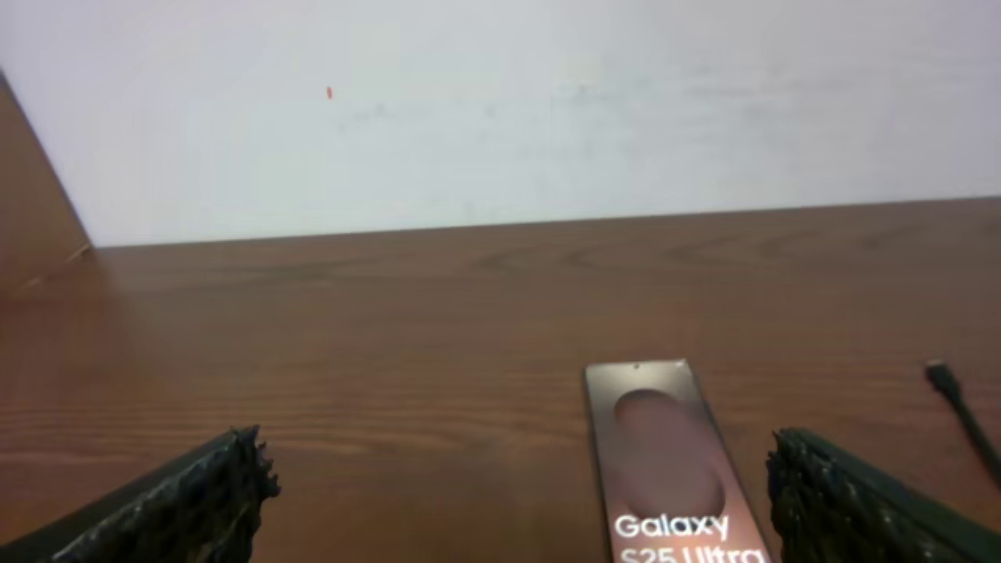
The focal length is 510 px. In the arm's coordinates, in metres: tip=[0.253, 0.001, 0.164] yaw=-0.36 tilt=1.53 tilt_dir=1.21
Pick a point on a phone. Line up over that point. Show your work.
Phone: at (673, 460)
Spot straight below the gripper: below the image
Error right in the image ≈ 0.090 m
Error up in the image ≈ 0.141 m
Image right, in the arm's axes = (cos(yaw), sin(yaw)) = (cos(-0.36), sin(-0.36)) = (0.936, -0.352)
Image up, in the arm's axes = (-sin(yaw), cos(yaw)) = (0.352, 0.936)
Move = error right × image right + error up × image up = 0.090 × (0.936, -0.352) + 0.141 × (0.352, 0.936) = (0.134, 0.100) m
New position = tip + move = (0.253, 0.001) + (0.134, 0.100) = (0.387, 0.101) m
Length of the move = √(0.134² + 0.100²) = 0.167 m
Lined up before moving (within 0.02 m)? 0.167 ≥ 0.02, so no
